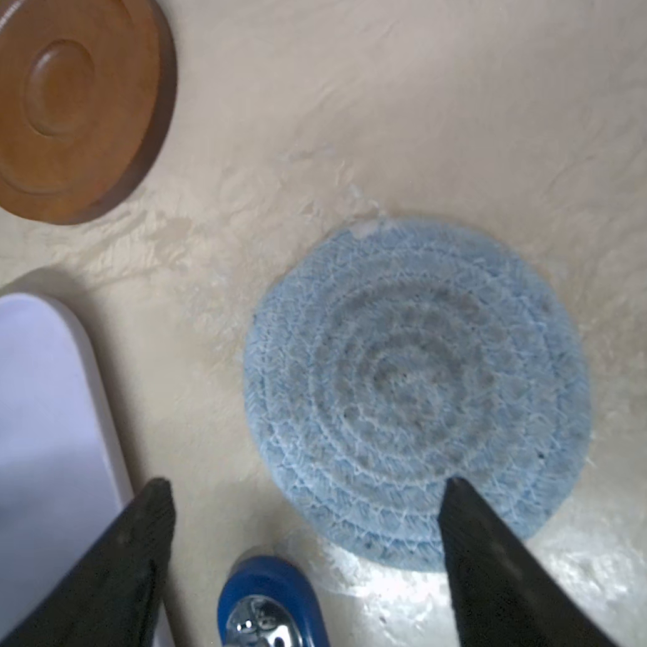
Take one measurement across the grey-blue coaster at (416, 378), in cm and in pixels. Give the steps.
Real size ≈ 10.8 cm
Opposite edges: (260, 449), (574, 331)
Apparent size = √((574 − 260)² + (449 − 331)²) = 335 px
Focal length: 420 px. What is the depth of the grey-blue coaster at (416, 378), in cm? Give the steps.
Distance from the camera = focal length × real size / apparent size = 420 × 10.8 / 335 = 13.5 cm
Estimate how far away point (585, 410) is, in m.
0.122
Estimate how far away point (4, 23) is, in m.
0.193
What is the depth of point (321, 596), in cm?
14.7
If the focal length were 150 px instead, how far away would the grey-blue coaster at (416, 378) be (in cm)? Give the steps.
Distance from the camera = focal length × real size / apparent size = 150 × 10.8 / 335 = 4.8 cm
